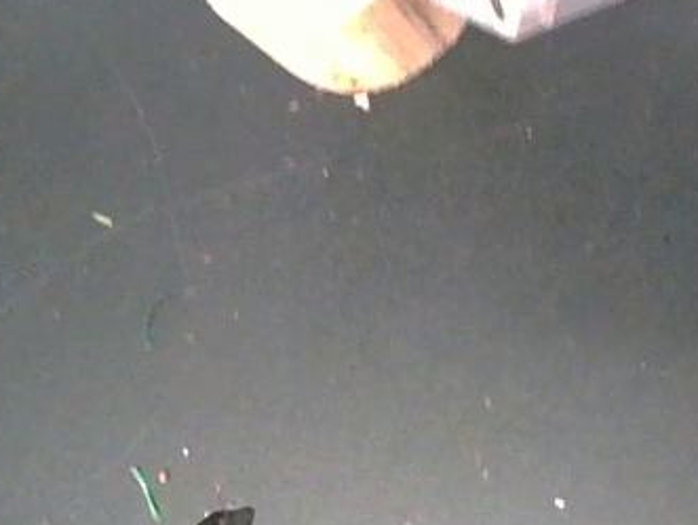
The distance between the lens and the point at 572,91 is 27.6 centimetres.
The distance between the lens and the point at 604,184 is 26.5 centimetres.
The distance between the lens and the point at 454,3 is 23.7 centimetres.
